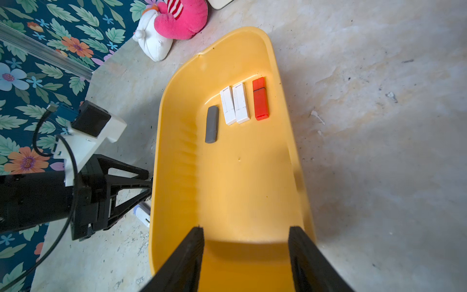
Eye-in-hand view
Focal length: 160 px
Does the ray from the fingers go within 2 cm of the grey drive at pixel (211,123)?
no
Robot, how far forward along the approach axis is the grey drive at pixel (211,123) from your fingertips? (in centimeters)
16.8 cm
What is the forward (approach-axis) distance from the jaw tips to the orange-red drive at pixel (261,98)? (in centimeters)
14.8 cm
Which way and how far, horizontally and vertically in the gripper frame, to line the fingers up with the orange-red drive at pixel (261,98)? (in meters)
right by 0.026 m, then up by 0.041 m
